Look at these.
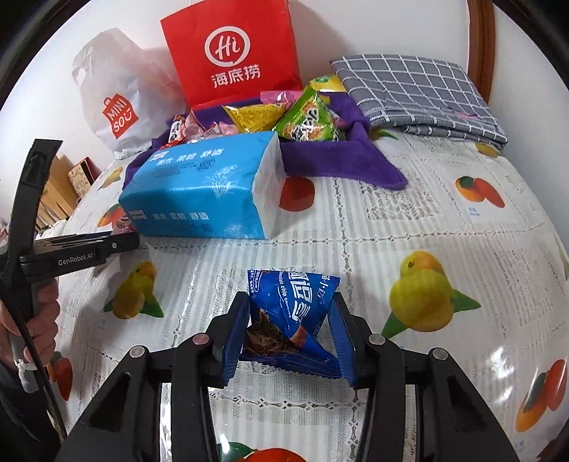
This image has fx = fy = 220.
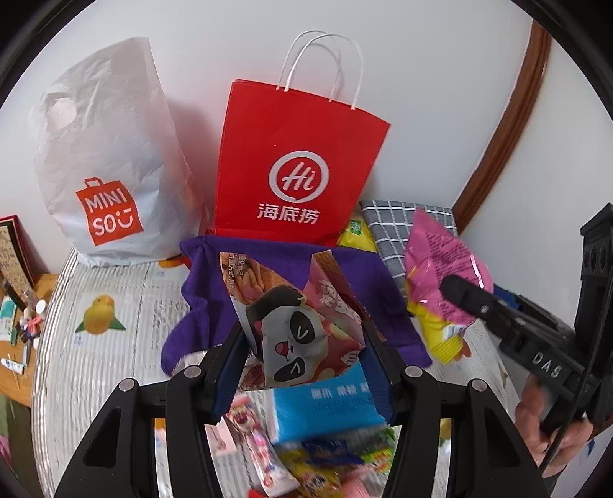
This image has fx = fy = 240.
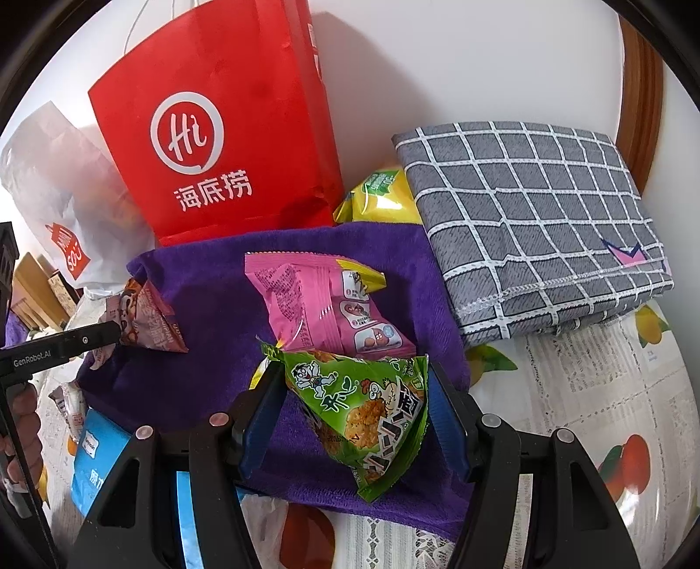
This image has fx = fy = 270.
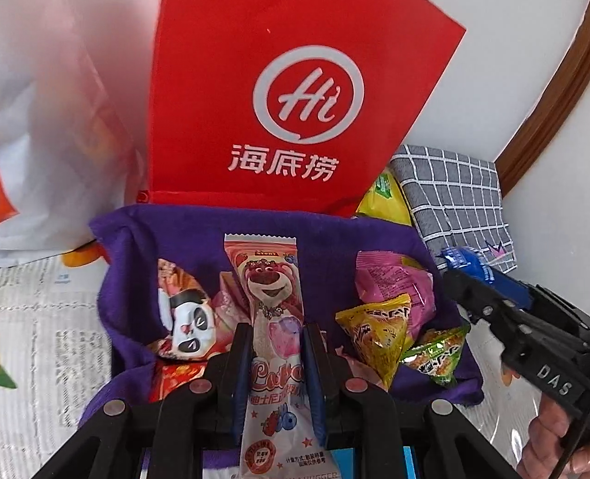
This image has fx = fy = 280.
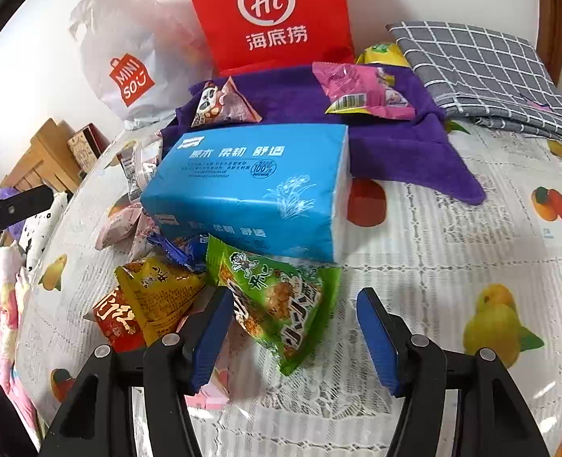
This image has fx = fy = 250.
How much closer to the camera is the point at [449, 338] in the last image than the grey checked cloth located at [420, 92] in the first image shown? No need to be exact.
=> 17 cm
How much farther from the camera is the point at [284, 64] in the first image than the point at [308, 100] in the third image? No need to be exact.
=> 12 cm
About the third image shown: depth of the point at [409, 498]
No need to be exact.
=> around 10 cm
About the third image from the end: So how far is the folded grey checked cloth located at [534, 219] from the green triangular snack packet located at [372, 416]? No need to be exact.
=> around 22 cm
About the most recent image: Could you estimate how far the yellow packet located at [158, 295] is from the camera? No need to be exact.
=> around 14 cm
